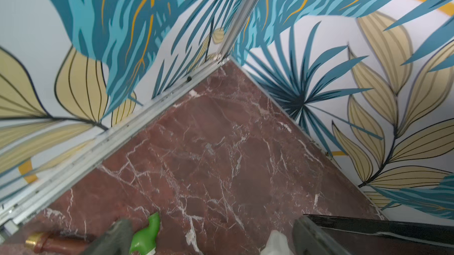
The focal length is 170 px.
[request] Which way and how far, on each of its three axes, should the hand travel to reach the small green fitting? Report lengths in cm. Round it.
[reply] Left 12 centimetres / down 21 centimetres / forward 11 centimetres.
